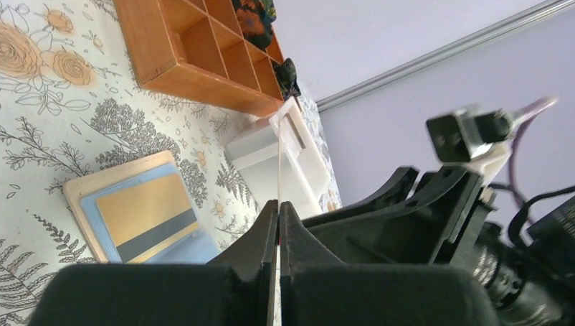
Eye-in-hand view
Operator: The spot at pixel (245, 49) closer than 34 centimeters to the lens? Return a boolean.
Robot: false
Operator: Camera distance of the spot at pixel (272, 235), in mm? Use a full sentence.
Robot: From the lens, the spot at pixel (272, 235) is about 97 millimeters away.
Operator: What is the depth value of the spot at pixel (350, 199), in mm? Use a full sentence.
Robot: The spot at pixel (350, 199) lies at roughly 862 millimeters from the camera.
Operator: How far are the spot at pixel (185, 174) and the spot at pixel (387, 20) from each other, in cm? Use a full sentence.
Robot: The 3D distance between the spot at pixel (185, 174) and the spot at pixel (387, 20) comes to 63.6 centimeters.
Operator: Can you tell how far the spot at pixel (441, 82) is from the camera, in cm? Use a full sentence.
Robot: Looking through the camera, the spot at pixel (441, 82) is about 84.6 centimeters away.
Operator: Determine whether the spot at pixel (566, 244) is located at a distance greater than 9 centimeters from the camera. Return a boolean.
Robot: true
